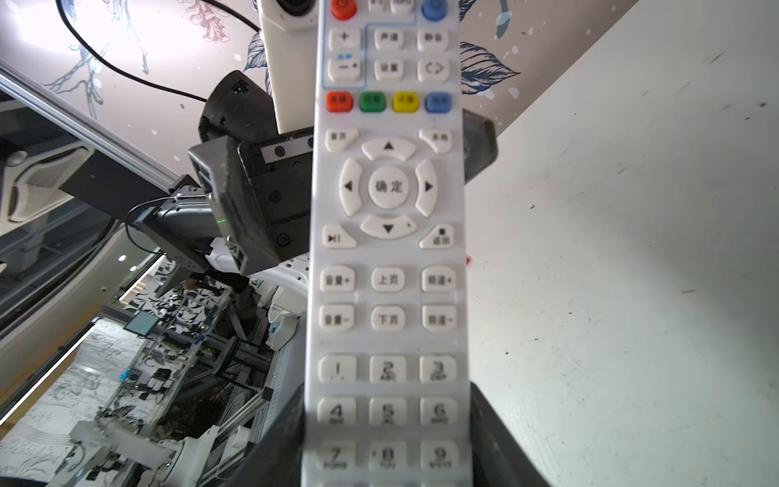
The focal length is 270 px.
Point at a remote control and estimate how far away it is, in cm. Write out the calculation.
Pixel: (388, 386)
Edges: (310, 243), (464, 243)
Size in the image = 464 − 310 = 154 px
Actual size ≈ 4.6 cm
Distance = focal length × actual size ÷ size in the image = 270 × 4.6 ÷ 154 = 8.1 cm
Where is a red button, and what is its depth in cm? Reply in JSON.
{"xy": [339, 98], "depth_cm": 8.5}
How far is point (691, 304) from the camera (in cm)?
22.1
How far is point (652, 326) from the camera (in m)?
0.231
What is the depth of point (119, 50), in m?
0.535
